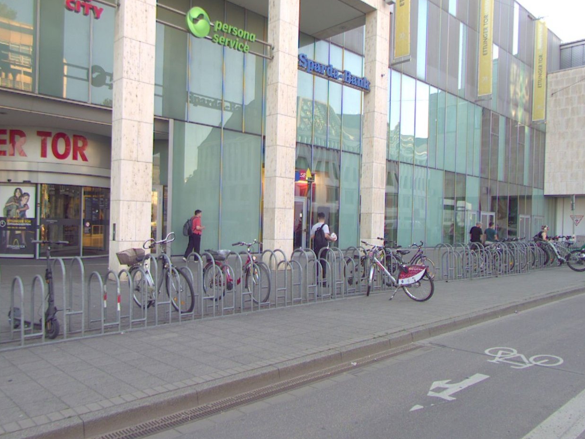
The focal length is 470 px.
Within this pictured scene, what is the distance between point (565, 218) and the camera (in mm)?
44512

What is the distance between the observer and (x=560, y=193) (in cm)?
4418

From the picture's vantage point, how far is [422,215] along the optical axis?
27180mm

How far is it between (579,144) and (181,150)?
36.6 m

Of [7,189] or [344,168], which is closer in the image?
[7,189]

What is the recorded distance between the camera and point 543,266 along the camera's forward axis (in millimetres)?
17963

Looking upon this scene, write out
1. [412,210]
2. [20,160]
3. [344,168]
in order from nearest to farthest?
[20,160], [344,168], [412,210]

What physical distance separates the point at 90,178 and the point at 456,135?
22408 mm

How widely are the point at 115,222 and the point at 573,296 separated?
33.8 ft

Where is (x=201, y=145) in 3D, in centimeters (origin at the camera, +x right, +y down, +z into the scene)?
(-319, -248, 1607)

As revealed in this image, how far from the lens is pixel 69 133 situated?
47.8 feet

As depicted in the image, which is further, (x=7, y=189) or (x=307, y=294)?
(x=7, y=189)

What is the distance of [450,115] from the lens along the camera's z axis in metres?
29.4

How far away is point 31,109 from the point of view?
40.3 ft

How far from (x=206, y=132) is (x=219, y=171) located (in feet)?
4.55

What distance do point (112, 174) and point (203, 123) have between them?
6064 millimetres

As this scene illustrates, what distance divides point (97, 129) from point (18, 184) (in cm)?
310

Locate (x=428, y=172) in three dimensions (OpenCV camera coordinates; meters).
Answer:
(7.45, -2.52, 27.66)

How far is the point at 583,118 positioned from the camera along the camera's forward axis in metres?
40.8

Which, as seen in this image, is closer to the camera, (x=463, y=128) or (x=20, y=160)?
(x=20, y=160)

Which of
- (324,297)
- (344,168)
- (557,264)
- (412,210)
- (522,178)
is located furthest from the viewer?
(522,178)

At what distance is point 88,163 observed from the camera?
49.5 feet

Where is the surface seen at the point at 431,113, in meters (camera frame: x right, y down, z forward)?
(7.60, -5.72, 27.73)
